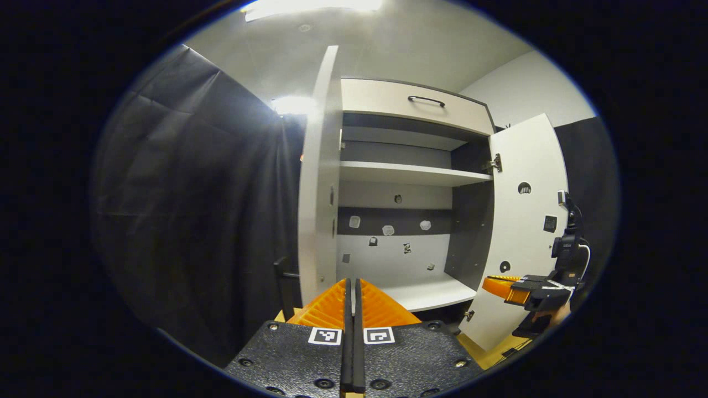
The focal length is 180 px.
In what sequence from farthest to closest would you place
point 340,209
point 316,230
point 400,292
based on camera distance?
point 340,209
point 400,292
point 316,230

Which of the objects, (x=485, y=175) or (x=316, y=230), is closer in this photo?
(x=316, y=230)

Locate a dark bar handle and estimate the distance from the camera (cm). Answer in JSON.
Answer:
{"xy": [426, 100], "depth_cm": 38.9}

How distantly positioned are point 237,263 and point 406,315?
2.675 feet

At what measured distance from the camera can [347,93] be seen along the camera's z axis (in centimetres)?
38.2

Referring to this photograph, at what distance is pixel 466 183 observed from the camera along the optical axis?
0.56 m

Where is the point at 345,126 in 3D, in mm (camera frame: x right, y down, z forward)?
(-24, -264, 504)

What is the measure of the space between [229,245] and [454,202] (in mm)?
968

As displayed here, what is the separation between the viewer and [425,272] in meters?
0.69

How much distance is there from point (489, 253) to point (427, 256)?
0.32 metres

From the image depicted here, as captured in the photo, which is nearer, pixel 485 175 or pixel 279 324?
pixel 279 324

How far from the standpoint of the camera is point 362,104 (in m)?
0.38

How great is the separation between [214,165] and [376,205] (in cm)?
65.7

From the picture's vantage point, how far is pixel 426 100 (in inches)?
15.31

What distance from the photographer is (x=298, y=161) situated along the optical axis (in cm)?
101.9

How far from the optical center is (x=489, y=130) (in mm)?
403

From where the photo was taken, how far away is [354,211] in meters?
0.66

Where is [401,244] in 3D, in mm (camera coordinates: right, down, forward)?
(198, 196, 683)
